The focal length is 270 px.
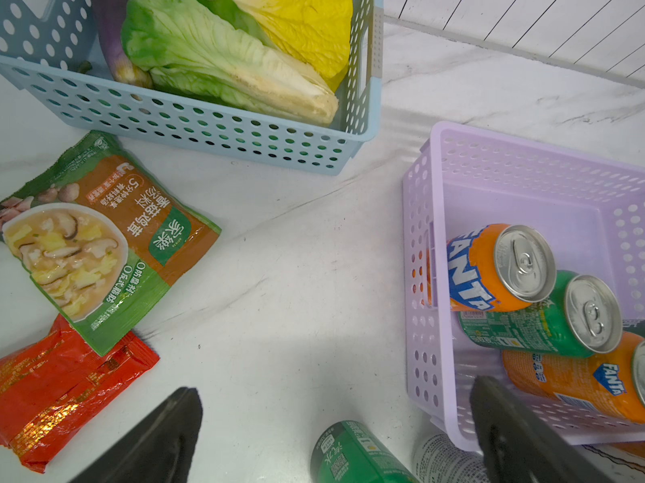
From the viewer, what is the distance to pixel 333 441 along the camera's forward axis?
0.716 ft

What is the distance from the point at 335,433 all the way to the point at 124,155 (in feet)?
0.968

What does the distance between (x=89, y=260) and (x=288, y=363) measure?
18.2 centimetres

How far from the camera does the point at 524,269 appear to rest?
19.7cm

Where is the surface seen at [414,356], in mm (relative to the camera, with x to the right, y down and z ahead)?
(87, 102, 258)

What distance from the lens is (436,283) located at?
0.711 ft

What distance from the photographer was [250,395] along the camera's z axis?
0.238 m

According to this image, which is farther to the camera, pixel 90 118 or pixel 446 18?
pixel 446 18

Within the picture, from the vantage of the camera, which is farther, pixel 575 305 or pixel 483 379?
pixel 575 305

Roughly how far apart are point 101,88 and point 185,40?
0.068 m

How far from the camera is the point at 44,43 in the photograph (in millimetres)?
221

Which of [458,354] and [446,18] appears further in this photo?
[446,18]

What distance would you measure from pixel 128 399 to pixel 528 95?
592mm

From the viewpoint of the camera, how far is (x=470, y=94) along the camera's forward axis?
0.378 meters

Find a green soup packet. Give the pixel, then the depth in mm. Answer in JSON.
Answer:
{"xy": [99, 238], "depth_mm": 219}

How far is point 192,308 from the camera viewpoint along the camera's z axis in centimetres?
24.1

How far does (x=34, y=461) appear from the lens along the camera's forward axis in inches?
7.20

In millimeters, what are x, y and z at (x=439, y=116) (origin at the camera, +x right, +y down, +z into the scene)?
(152, -153, 357)
